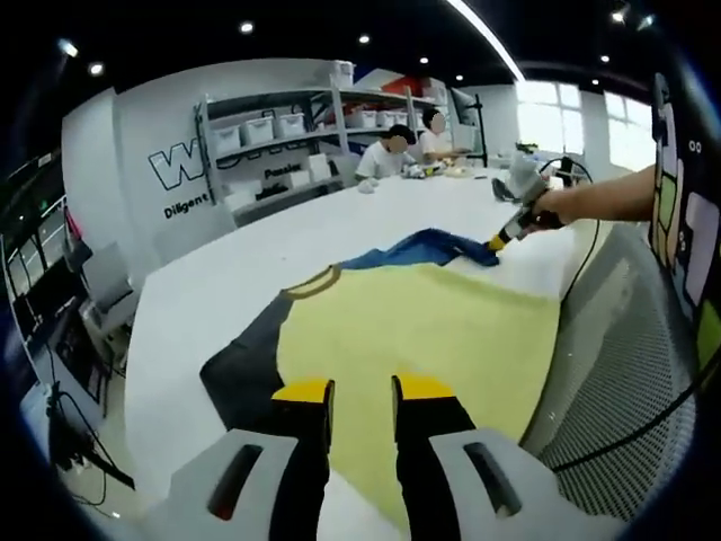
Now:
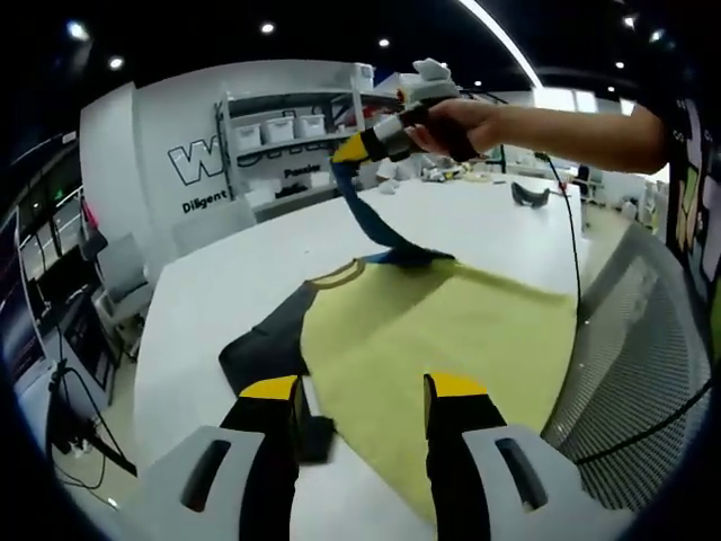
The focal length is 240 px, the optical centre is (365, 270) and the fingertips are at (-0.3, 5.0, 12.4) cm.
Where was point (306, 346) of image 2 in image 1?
[282, 360]
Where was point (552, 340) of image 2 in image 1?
[532, 346]
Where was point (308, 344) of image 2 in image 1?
[283, 358]
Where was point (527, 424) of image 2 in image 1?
[506, 432]
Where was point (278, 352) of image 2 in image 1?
[256, 366]
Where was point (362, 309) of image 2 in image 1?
[337, 319]
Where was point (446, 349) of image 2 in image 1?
[424, 358]
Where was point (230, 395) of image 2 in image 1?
[213, 411]
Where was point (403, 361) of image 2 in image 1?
[379, 372]
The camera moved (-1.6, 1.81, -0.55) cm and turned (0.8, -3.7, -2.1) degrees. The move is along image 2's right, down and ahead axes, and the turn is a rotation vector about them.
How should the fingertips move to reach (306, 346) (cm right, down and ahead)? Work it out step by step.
In image 1: (282, 360)
Lens distortion: too large to triangulate
Depth by eye: about 29.1 cm
Right of the camera: about -7.6 cm
Down from the camera: about 9.8 cm
Offset = (right, down, depth) - fingertips = (-7.6, 9.8, 29.1) - (-0.3, 5.0, 12.4) = (-7.3, 4.8, 16.7) cm
If I closed now, would that point be between the fingertips? no
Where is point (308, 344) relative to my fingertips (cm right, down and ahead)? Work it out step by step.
In image 1: (283, 358)
Lens distortion: too large to triangulate
Depth by eye: about 29.6 cm
Right of the camera: about -7.5 cm
Down from the camera: about 9.7 cm
Offset = (right, down, depth) - fingertips = (-7.5, 9.7, 29.6) - (-0.3, 5.0, 12.4) = (-7.2, 4.7, 17.2) cm
If I closed now, would that point be between the fingertips? no
